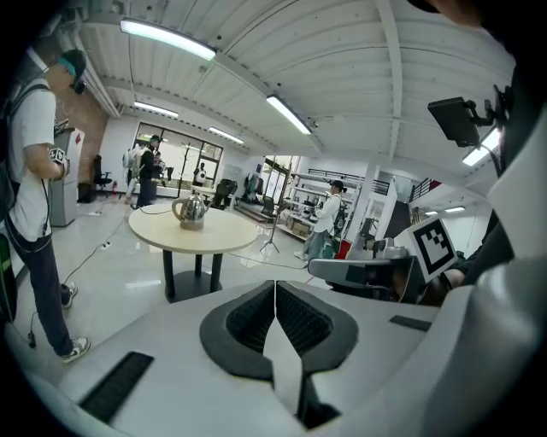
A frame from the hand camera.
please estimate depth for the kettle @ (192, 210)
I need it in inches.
It's about 29.2 in away.
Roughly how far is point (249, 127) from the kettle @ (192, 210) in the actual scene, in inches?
Roughly 160.9 in.
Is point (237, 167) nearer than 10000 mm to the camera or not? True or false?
True
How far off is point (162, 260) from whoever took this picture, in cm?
131.7 cm or so.
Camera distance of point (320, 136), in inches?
Roughly 121.3 in from the viewpoint.
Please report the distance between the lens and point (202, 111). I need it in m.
The camera is 2.614 m from point (202, 111).
